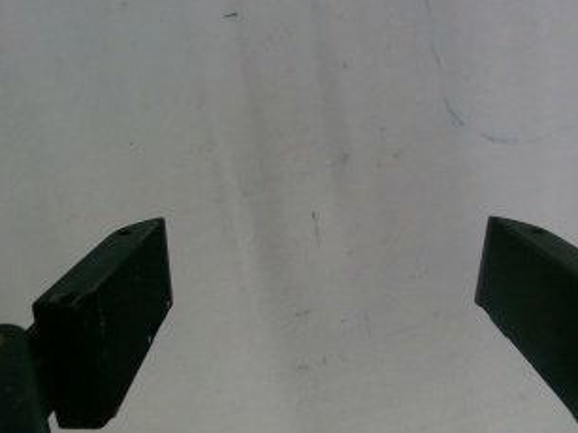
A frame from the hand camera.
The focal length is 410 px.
Seen from the camera, which is farther off, point [157, 270] or point [441, 407]?
(a) point [157, 270] (b) point [441, 407]
(b) point [441, 407]
Does point [385, 160] or point [147, 240] sit farther from the camera?
(a) point [385, 160] (b) point [147, 240]
(a) point [385, 160]
camera to point [518, 358] distance pls
(a) 425 millimeters (b) 200 millimeters (c) 94 millimeters (d) 44 millimeters
(b) 200 millimeters
Find the distance between point [270, 256] and point [441, 407].
(a) 69 millimeters (b) 24 millimeters (c) 40 millimeters (d) 117 millimeters
(d) 117 millimeters
Work out how far point [157, 145] is from the camera's viewpoint.
(a) 288 millimeters (b) 506 millimeters (c) 164 millimeters
(c) 164 millimeters
What distance separates point [518, 358] from point [147, 240]?
(a) 193 millimeters (b) 120 millimeters (c) 75 millimeters
(a) 193 millimeters
distance point [385, 160] and point [157, 270]
(a) 112 millimeters (b) 33 millimeters (c) 205 millimeters (d) 61 millimeters
(a) 112 millimeters
